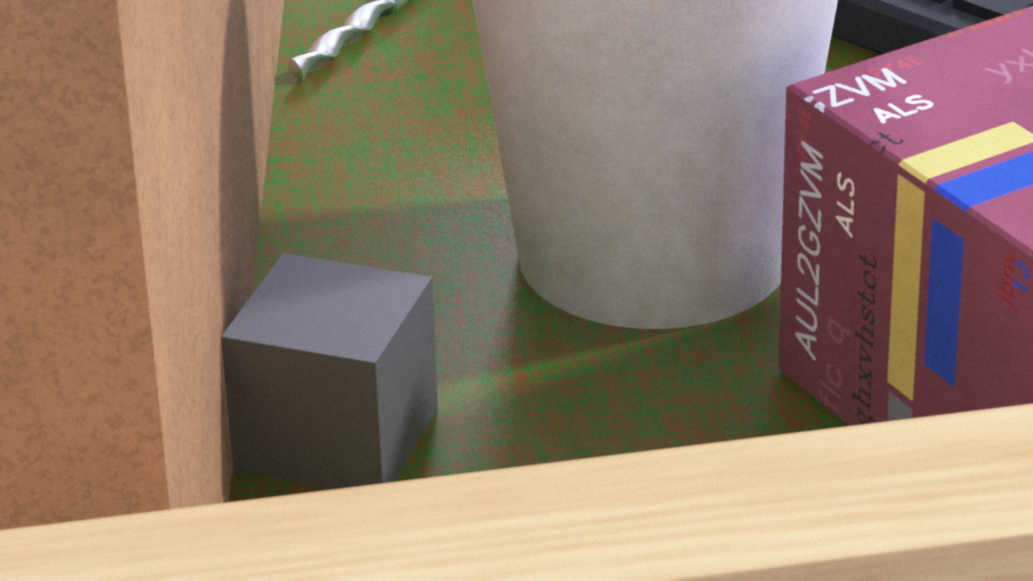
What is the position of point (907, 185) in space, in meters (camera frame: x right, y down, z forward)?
(0.070, -0.019, 0.548)

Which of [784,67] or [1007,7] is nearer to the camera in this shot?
[784,67]

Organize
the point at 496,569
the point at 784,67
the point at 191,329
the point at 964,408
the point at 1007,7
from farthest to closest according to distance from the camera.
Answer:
1. the point at 1007,7
2. the point at 784,67
3. the point at 964,408
4. the point at 191,329
5. the point at 496,569

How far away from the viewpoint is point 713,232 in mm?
609

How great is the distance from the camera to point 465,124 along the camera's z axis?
2.283 ft

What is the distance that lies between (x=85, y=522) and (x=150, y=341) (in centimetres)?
18.0

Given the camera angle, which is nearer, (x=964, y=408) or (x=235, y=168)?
(x=964, y=408)

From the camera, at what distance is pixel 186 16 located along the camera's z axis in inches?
20.64

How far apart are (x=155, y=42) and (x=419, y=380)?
0.128 meters

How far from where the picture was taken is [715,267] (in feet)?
2.017

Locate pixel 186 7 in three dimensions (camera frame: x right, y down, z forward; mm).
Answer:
(-57, -49, 525)

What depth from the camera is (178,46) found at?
51.2 centimetres

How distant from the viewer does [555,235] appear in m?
0.617

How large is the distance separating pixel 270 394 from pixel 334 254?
0.274ft

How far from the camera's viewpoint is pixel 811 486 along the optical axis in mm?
288

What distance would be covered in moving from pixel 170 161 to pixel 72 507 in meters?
0.058

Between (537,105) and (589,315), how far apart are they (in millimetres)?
51

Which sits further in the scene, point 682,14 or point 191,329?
point 682,14

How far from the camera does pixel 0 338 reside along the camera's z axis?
0.463 meters

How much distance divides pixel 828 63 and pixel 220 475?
0.219 metres

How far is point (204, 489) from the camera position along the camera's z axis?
1.751 ft

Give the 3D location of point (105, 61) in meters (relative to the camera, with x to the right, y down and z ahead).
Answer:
(-0.059, -0.033, 0.438)

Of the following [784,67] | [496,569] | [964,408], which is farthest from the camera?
[784,67]
